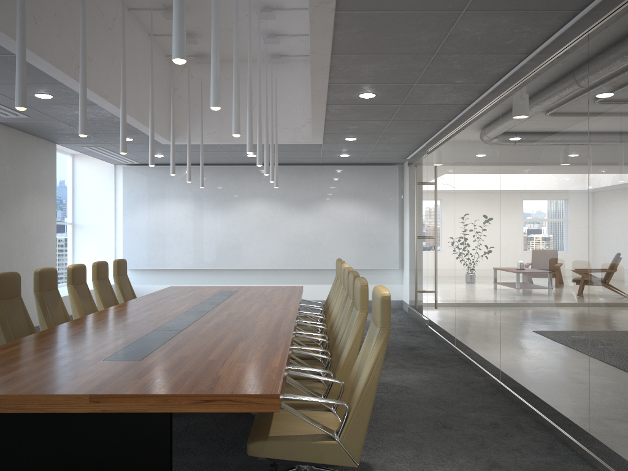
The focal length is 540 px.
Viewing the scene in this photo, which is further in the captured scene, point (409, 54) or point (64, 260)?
point (64, 260)

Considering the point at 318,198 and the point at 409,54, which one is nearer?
the point at 409,54

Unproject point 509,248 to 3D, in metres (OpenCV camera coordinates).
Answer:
(2.13, 0.14, 5.92)

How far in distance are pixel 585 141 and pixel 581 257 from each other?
2.98 ft

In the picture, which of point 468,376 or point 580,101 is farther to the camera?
point 468,376

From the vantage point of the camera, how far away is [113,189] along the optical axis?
43.2 feet

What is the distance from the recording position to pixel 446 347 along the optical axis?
859 centimetres

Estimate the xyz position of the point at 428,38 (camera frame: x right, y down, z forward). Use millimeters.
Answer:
(1018, -1740, 4814)

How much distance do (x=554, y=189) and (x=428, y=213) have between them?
5250 millimetres

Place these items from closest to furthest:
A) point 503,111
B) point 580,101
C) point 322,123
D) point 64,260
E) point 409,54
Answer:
point 580,101 < point 409,54 < point 503,111 < point 322,123 < point 64,260

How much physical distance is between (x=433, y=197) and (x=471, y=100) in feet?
9.50

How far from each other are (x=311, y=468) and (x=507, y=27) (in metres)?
3.82

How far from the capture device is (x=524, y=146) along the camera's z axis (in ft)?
18.0

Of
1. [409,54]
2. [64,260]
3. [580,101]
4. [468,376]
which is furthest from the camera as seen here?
[64,260]

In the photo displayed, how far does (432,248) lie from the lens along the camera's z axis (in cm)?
982

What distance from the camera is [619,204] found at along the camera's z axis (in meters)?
3.80

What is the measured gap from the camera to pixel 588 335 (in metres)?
4.23

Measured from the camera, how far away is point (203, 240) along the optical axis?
13014 mm

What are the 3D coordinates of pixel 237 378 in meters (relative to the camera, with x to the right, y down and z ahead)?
(-0.46, 0.87, 3.31)

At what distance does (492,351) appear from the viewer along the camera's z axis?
21.4ft

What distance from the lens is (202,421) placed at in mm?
5178

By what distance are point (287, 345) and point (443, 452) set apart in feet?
5.06

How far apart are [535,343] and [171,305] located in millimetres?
4206
